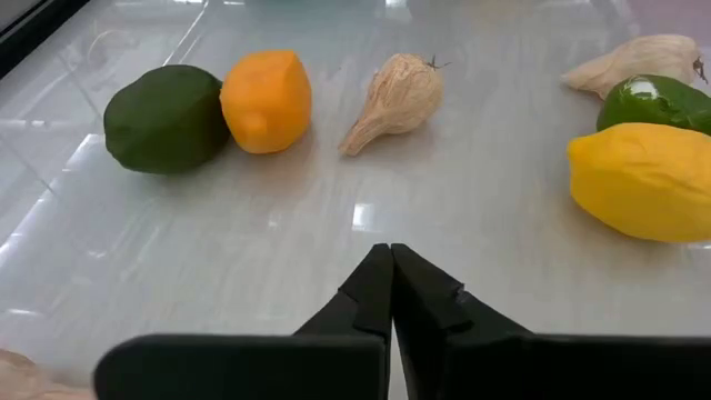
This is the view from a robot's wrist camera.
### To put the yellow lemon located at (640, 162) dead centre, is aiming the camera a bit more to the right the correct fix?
yes

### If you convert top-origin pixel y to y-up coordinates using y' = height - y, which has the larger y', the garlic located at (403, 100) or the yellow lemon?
the garlic

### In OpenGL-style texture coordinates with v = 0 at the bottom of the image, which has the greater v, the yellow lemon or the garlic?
the garlic

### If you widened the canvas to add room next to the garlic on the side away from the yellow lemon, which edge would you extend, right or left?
left

